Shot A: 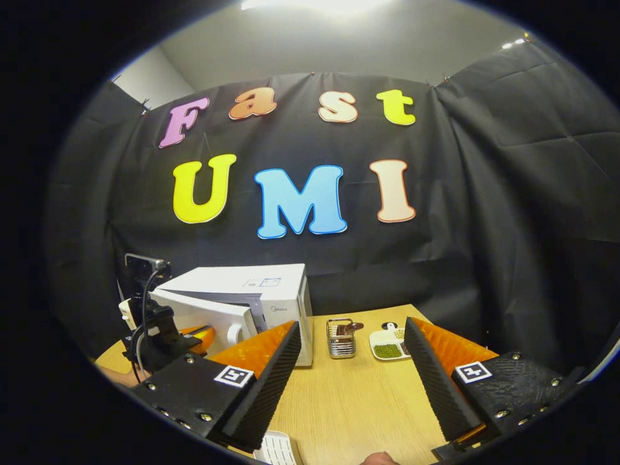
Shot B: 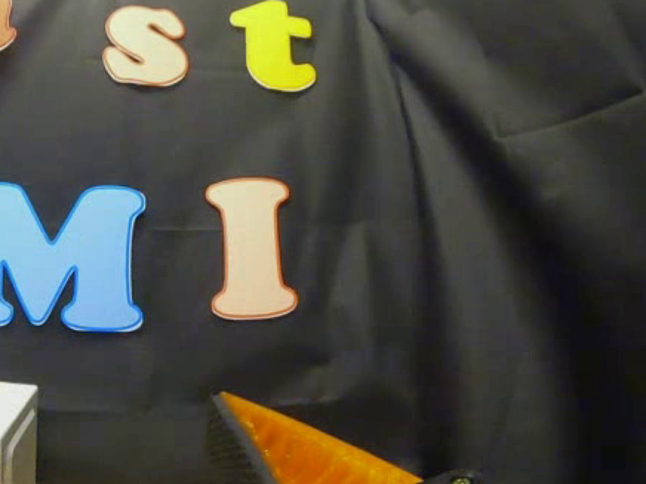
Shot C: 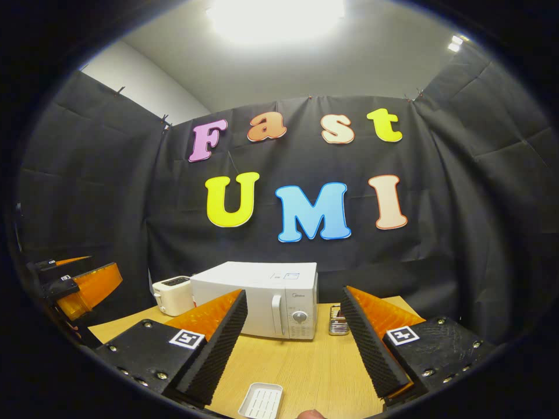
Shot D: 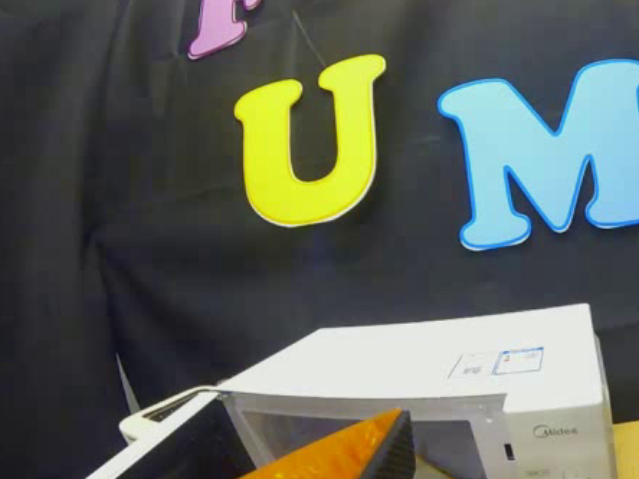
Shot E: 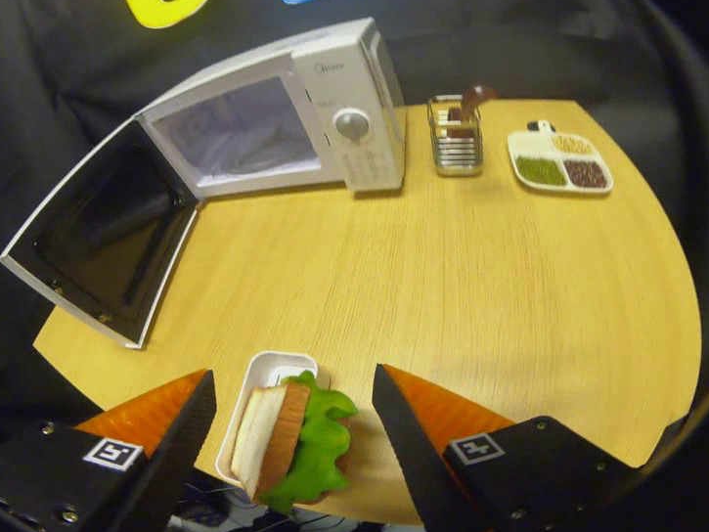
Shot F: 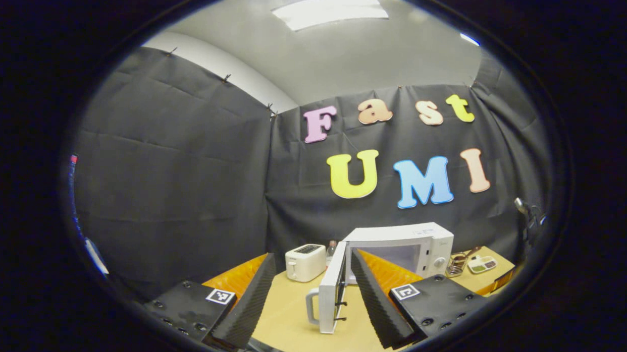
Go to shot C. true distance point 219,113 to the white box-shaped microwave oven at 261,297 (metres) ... 1.238
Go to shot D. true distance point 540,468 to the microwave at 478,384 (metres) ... 0.099
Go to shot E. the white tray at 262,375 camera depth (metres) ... 0.275
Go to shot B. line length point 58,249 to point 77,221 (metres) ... 0.069
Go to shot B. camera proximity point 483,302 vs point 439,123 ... point 483,302
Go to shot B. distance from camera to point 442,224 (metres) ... 0.955
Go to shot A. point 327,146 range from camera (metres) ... 0.795
